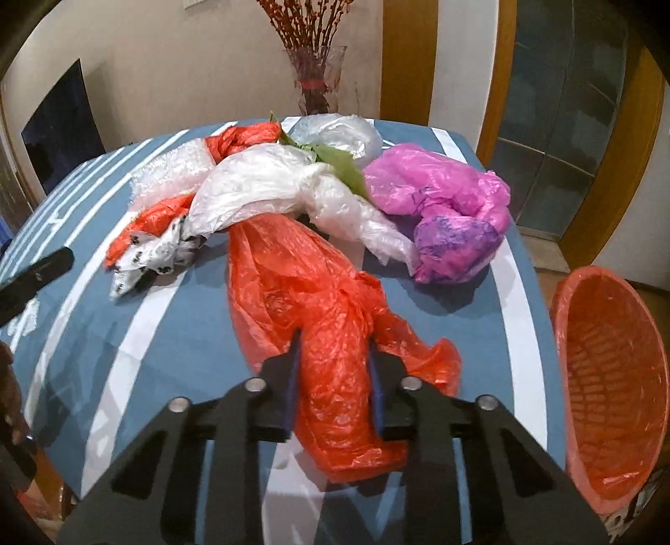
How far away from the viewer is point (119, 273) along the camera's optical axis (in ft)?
0.541

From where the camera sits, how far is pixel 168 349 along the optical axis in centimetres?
13.8

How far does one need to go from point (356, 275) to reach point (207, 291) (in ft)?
0.352

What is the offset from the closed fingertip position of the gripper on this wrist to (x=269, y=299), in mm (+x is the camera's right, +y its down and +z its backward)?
(-35, -23, -3)

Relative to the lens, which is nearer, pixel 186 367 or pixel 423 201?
pixel 186 367

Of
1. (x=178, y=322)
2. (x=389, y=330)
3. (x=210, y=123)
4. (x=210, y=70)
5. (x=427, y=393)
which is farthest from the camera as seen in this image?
(x=210, y=123)

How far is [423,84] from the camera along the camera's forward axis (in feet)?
1.982

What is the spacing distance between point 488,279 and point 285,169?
16.9cm

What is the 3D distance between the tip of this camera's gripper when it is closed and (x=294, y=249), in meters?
0.056

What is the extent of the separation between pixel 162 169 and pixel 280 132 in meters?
0.130

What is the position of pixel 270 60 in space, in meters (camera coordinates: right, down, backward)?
(-0.208, -0.704, -0.614)

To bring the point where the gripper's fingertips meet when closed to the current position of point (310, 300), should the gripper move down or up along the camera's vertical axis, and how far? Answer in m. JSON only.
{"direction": "up", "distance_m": 0.024}

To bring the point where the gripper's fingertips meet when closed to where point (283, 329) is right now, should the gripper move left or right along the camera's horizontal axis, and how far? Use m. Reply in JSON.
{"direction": "left", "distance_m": 0.025}

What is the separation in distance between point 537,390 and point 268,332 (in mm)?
169

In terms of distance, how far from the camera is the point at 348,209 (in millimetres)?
158

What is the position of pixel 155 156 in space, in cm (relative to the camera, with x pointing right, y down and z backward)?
(-33.2, -21.9, -35.9)

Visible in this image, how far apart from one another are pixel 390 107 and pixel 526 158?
0.839 m

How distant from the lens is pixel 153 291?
16.7 centimetres

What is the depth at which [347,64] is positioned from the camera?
0.609 metres

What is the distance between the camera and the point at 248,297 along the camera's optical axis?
0.135m

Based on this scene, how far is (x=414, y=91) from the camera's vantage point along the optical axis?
630 mm

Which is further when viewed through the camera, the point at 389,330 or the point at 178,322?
the point at 178,322

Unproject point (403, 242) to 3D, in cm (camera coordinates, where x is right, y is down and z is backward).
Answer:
(4.5, -2.0, -16.1)

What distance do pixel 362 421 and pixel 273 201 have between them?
132 mm

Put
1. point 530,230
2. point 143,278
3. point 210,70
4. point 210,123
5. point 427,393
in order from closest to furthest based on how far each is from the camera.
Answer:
1. point 427,393
2. point 143,278
3. point 210,70
4. point 210,123
5. point 530,230

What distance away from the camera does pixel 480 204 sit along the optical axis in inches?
5.52

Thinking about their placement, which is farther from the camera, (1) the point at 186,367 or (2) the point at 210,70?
(2) the point at 210,70
